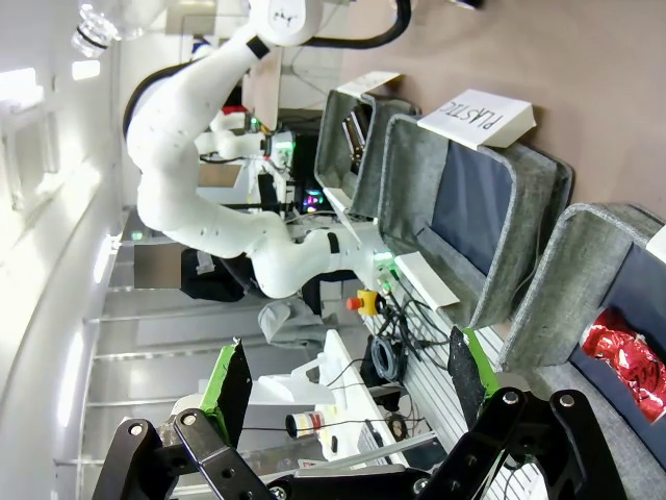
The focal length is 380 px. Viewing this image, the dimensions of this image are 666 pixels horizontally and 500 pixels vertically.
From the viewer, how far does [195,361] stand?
10.949 feet

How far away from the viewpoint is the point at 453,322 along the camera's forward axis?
1.536ft

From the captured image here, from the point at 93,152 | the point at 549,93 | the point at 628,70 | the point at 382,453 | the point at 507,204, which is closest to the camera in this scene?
the point at 628,70

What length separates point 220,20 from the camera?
4.547m

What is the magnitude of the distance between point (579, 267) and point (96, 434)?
3.414m

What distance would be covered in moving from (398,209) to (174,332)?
136.94 inches

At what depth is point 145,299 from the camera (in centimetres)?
382.8

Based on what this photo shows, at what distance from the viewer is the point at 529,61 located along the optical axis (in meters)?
0.395

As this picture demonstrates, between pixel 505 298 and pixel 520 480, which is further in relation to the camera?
pixel 520 480

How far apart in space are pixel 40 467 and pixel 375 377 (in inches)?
100.69

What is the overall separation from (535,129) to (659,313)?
26.5cm

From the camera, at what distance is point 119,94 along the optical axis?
4.561m

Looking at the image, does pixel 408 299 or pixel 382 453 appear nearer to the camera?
pixel 382 453

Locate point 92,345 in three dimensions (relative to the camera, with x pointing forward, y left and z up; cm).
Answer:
(312.9, 235.9, -86.6)

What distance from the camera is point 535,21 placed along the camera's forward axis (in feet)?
1.201

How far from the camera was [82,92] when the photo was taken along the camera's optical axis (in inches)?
132.24

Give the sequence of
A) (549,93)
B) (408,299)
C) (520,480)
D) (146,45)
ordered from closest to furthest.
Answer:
(549,93), (520,480), (408,299), (146,45)

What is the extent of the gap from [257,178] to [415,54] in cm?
162.6

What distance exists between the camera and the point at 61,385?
2.476m

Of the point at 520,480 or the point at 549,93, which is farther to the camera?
the point at 520,480

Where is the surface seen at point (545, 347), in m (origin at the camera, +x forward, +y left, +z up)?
(0.383, -0.245, -0.105)

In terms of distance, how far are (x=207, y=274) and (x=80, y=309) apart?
204.1 cm

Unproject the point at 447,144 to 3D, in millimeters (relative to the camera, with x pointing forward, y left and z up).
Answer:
(562, -181, 177)
